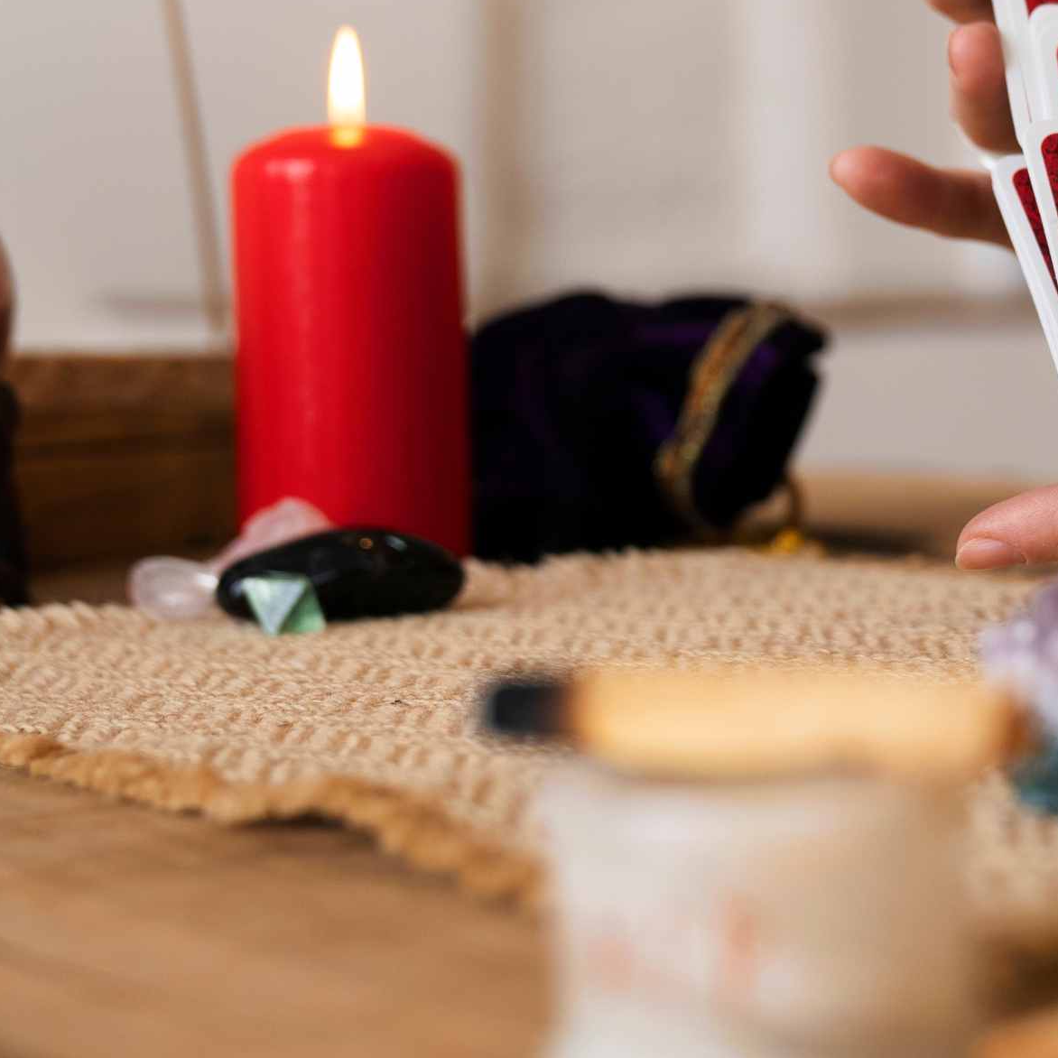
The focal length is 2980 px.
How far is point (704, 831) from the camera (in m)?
0.438
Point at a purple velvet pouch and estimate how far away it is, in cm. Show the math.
Pixel: (631, 419)
Edges: (474, 466), (816, 368)
Span in the image = √((816 − 474)² + (466 − 368)²) = 356 px
True span ≈ 10.9 cm
Distance = focal length × true span ÷ span in the image = 2980 × 10.9 ÷ 356 = 91.2 cm
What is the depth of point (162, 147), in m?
1.252
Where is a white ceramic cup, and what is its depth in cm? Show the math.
Pixel: (754, 946)
Edges: (555, 941), (976, 946)
Span in the image = √((976 − 555)² + (946 − 941)²) = 421 px
True span ≈ 6.2 cm
Distance = focal length × true span ÷ span in the image = 2980 × 6.2 ÷ 421 = 43.9 cm
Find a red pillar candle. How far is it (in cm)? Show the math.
Pixel: (354, 322)
Edges: (340, 31), (372, 521)
Span in the image = √((372 − 340)² + (521 − 31)²) = 491 px
True span ≈ 13.5 cm
Distance = focal length × true span ÷ span in the image = 2980 × 13.5 ÷ 491 = 81.9 cm
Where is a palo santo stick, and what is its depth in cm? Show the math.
Pixel: (765, 724)
Edges: (483, 710), (1024, 734)
Span in the image = √((1024 − 483)² + (734 − 710)²) = 542 px
True span ≈ 8.2 cm
Distance = focal length × true span ÷ span in the image = 2980 × 8.2 ÷ 542 = 45.1 cm
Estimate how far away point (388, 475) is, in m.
0.825
